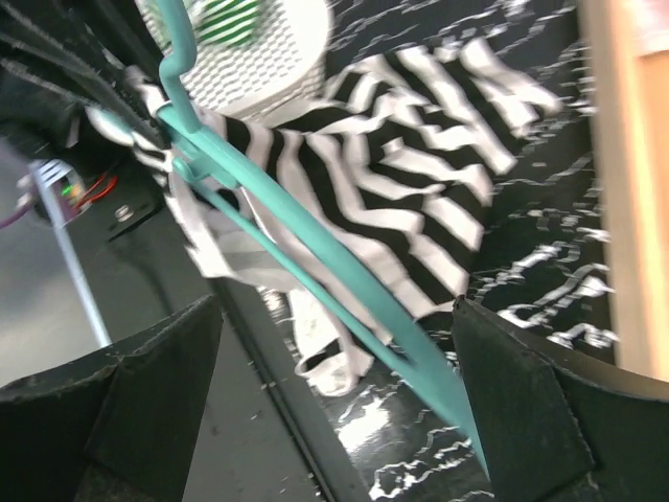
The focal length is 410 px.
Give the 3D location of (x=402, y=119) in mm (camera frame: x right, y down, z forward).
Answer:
(56, -118, 356)

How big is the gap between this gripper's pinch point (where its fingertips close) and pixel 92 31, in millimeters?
157

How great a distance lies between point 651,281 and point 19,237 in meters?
0.61

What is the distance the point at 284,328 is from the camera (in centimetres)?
38.5

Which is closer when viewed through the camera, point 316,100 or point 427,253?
point 427,253

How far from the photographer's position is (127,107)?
0.17 metres

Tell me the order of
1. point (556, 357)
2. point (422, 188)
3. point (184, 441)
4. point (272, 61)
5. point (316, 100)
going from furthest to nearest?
point (272, 61) → point (316, 100) → point (422, 188) → point (184, 441) → point (556, 357)

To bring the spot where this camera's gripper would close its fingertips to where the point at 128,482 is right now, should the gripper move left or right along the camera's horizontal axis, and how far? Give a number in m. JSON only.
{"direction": "left", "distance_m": 0.043}

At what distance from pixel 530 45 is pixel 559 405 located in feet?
1.46

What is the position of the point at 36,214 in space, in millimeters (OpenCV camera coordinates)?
(-345, -46, 461)

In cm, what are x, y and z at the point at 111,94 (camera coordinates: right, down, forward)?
(-9.4, -6.6, 16.7)

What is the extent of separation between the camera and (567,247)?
360 millimetres

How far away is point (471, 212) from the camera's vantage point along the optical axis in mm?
339

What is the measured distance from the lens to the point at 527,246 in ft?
1.20

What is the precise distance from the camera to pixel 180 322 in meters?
0.12

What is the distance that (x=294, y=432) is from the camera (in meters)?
0.36

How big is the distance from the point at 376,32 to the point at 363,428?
0.41 m

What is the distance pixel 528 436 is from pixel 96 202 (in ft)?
1.59

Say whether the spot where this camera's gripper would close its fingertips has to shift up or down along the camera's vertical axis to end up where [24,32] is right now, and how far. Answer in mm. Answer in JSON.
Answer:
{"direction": "up", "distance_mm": 101}

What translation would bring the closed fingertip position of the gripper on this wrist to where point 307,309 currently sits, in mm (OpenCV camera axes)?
(-27, 30, 231)

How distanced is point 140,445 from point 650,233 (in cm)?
35.3

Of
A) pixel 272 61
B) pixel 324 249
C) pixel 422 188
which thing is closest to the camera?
pixel 324 249

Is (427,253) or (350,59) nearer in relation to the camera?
(427,253)

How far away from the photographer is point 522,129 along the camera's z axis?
37.0cm

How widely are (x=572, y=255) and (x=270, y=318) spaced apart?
0.28 m

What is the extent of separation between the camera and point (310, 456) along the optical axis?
1.153 ft

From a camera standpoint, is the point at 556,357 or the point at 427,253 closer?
the point at 556,357
